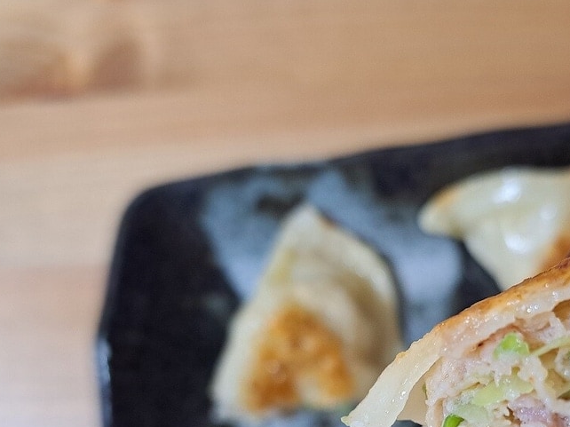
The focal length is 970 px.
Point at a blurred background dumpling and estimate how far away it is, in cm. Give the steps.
Position in the image: (309, 324)
Edge pixels: (249, 418), (362, 243)
Span in the image = sqrt((362 - 249)^2 + (418 - 243)^2) = 208 px
Actual span: about 4.3 cm
Depth = focal length * actual span / span in the image = 970 * 4.3 / 208 = 20.1 cm
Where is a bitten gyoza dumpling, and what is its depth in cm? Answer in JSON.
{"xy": [556, 408], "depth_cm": 12.1}
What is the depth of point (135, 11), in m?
0.220
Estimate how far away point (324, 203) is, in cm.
19.8
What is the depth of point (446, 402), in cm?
12.6
